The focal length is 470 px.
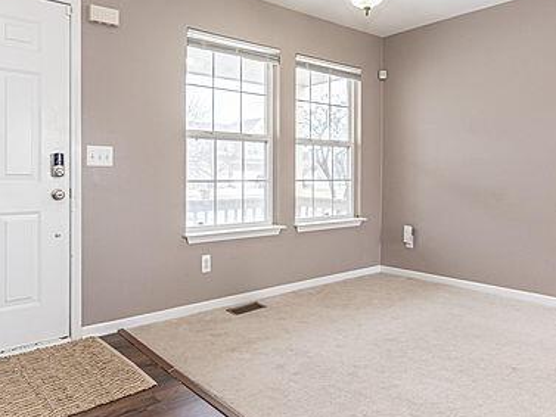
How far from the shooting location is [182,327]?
3.41 meters

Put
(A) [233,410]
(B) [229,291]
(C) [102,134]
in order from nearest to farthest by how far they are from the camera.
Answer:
(A) [233,410], (C) [102,134], (B) [229,291]

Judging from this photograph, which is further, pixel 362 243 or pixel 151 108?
pixel 362 243

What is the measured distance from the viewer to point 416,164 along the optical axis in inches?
183

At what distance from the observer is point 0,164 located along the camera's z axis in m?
2.91

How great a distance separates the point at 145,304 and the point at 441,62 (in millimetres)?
3364

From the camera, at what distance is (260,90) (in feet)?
13.4

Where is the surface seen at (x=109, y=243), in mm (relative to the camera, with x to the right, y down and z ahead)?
(-1112, 221, 3353)

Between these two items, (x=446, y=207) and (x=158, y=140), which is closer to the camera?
(x=158, y=140)

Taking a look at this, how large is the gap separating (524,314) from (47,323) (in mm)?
3291

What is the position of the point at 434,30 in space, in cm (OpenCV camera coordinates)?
(154, -176, 437)

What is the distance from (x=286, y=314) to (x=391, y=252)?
1.79 m

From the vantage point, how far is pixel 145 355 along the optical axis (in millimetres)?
2933

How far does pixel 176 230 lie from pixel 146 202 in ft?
1.02

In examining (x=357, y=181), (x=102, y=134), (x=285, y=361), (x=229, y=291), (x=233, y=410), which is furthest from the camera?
(x=357, y=181)

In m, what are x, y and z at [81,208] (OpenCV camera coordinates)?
(-1.25, -0.02, 3.21)

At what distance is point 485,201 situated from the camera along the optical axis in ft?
13.4

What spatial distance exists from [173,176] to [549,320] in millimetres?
2970

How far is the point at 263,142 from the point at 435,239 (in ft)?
6.34

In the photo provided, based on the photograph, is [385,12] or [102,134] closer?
[102,134]

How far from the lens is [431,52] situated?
4416 millimetres

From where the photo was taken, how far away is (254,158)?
162 inches

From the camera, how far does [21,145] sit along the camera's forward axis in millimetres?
2969
